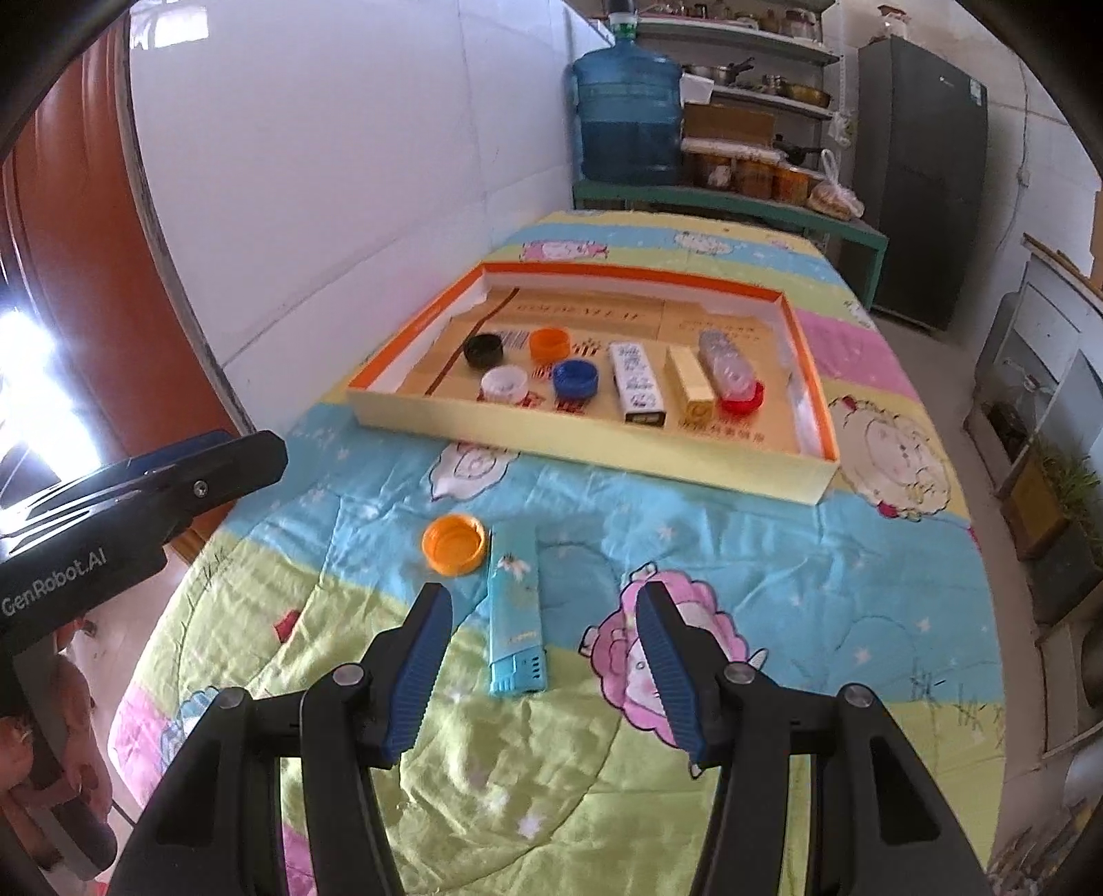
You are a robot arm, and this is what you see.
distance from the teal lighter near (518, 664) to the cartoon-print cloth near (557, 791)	55 millimetres
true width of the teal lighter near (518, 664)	21 millimetres
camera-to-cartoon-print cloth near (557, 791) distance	128 millimetres
